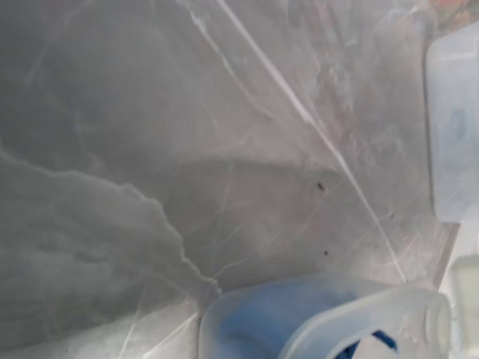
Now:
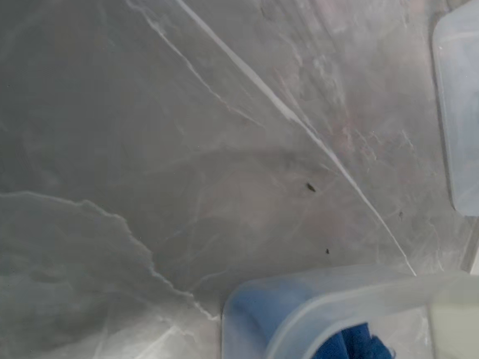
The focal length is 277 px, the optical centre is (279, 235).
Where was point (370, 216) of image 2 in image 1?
[368, 216]
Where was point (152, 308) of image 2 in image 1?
[181, 292]
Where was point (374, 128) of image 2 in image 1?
[375, 136]
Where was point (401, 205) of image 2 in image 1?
[393, 208]
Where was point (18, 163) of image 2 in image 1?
[68, 143]
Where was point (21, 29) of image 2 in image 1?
[77, 11]
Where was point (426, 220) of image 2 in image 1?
[412, 223]
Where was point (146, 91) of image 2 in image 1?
[186, 83]
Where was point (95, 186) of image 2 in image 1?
[136, 170]
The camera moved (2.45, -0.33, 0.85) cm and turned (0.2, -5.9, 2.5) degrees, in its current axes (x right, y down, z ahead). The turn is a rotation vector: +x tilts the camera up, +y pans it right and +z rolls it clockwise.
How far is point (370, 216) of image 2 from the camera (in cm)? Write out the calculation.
In image 1: (368, 216)
Lens distortion: small
Corrected for the turn = (368, 216) rotated by (-0.2, 5.9, -2.5) degrees = (400, 212)
Parallax in x = 400 - 370 = 30 px
Pixels from centre = 400 - 279 = 121 px
Depth = (focal length × move right - pixels from centre × move ahead) / parallax = (277 × 2.45 - 121 × 0.85) / 30 = (678.65 - 102.85) / 30 = 575.8 / 30 = 19.2 cm
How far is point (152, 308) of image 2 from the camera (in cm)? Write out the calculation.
In image 1: (181, 292)
Lens distortion: small, but non-square pixels can throw off triangulation
Depth by eye ≈ 11.8 cm
